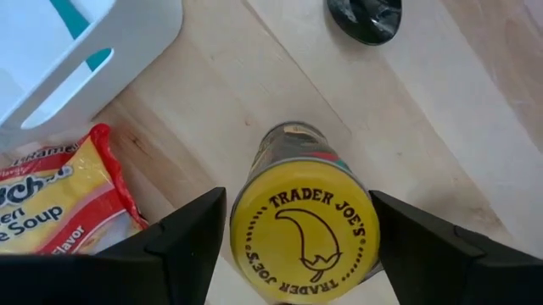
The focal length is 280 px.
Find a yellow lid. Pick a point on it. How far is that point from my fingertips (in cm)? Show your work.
Where the fingertips would meet: pixel (298, 199), depth ≈ 10.9 cm
Yellow lid: pixel (305, 227), depth ≈ 8.2 cm
Ahead = object depth - fingertip depth = 8.2 - 10.9 = -2.7 cm
Right of the fingertips ≈ -0.1 cm
Down from the fingertips ≈ 0.4 cm
Total distance = √(ahead² + right² + down²) = √((-2.7)² + (-0.1)² + 0.4²) = 2.7 cm
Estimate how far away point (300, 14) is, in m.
0.168
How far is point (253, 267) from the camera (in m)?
0.086
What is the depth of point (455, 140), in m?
0.181
